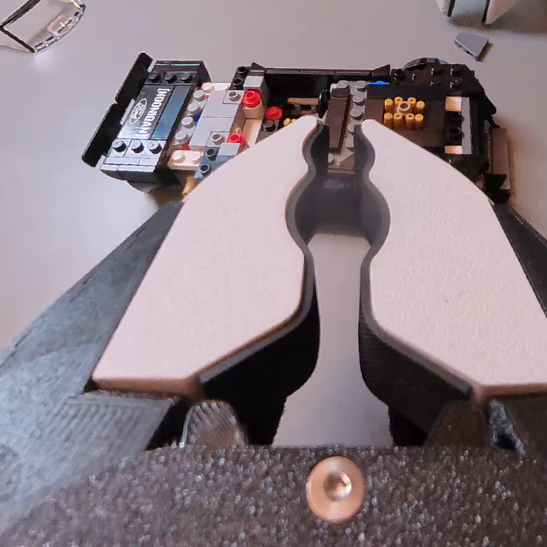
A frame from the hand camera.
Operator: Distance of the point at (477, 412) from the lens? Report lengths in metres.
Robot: Roughly 0.062 m.
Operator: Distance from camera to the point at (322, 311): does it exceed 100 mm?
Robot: Yes.
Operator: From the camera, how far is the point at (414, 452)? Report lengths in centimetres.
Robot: Roughly 5.7 cm.
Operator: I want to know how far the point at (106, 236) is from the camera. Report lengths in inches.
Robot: Roughly 8.7 in.
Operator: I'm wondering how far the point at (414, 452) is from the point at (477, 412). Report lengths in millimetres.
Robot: Roughly 11 mm.
